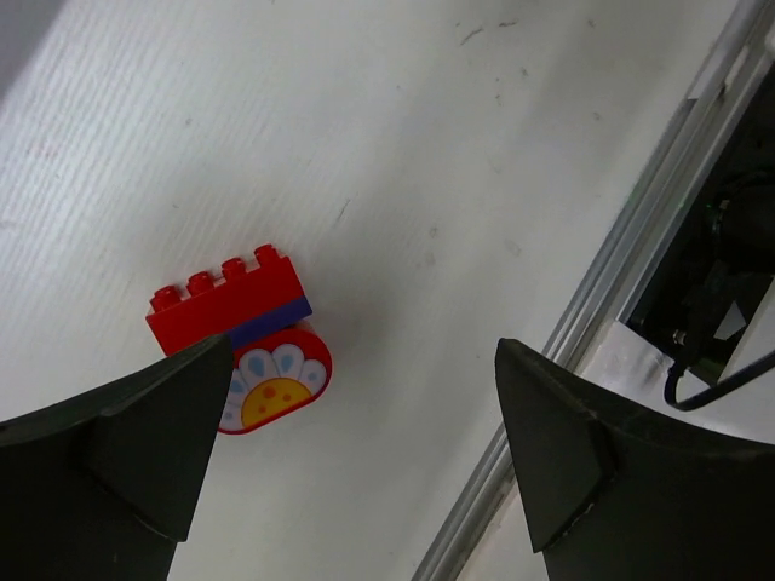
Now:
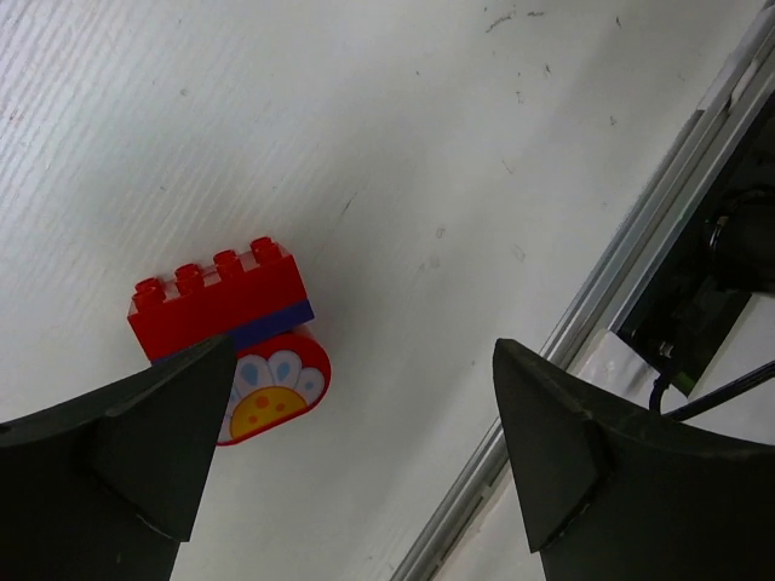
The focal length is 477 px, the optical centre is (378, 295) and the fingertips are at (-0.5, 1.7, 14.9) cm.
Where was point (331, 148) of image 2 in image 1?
[323, 160]
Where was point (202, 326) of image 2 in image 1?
[211, 323]
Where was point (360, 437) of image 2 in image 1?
[371, 429]
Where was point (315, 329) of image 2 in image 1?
[316, 324]
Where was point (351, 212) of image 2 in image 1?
[346, 217]
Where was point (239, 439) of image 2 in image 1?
[250, 428]
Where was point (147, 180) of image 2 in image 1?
[161, 201]
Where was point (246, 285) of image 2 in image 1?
[249, 285]
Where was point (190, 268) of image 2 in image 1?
[201, 274]
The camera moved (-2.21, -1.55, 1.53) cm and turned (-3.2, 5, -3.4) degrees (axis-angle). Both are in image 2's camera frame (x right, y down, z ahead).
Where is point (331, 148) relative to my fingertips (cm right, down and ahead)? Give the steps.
Match in image 1: (323, 160)
Lens distortion: small
With the camera's turn undone = (323, 160) rotated by (3.2, -5, 3.4) degrees = (288, 124)
Shift in x = 288 − 331 = -43 px
Pixels from centre = 288 − 378 = -90 px
Depth = (focal length × move right − pixels from centre × move ahead) ÷ shift = (477 × (-2.21) − (-90) × 1.53) ÷ (-43) = (-1054.17 − (-137.7)) ÷ (-43) = -916.47 ÷ (-43) = 21.3 cm
Right of the camera = (x − centre x) × depth ÷ focal length = (331 − 378) × 21.3 ÷ 477 = -2.1 cm
Down from the camera = (y − centre y) × depth ÷ focal length = (148 − 295) × 21.3 ÷ 477 = -6.6 cm
Offset = (right, down, depth) − fingertips = (-2.1, -6.6, 21.3) − (-0.5, 1.7, 14.9) = (-1.6, -8.3, 6.4) cm
Between the fingers? no
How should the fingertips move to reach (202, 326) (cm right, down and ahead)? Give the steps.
Match in image 1: (211, 323)
Lens distortion: small
With the camera's turn undone = (211, 323) rotated by (3.2, -5, 3.4) degrees = (162, 285)
Shift in y = 285 − 326 = -41 px
Pixels from centre = 285 − 295 = -10 px
Depth = (focal length × move down − pixels from centre × move ahead) ÷ shift = (477 × (-1.55) − (-10) × 1.53) ÷ (-41) = (-739.35 − (-15.3)) ÷ (-41) = -724.05 ÷ (-41) = 17.7 cm
Right of the camera = (x − centre x) × depth ÷ focal length = (202 − 378) × 17.7 ÷ 477 = -6.5 cm
Down from the camera = (y − centre y) × depth ÷ focal length = (326 − 295) × 17.7 ÷ 477 = 1.2 cm
Offset = (right, down, depth) − fingertips = (-6.5, 1.2, 17.7) − (-0.5, 1.7, 14.9) = (-6.0, -0.5, 2.8) cm
Between the fingers? no
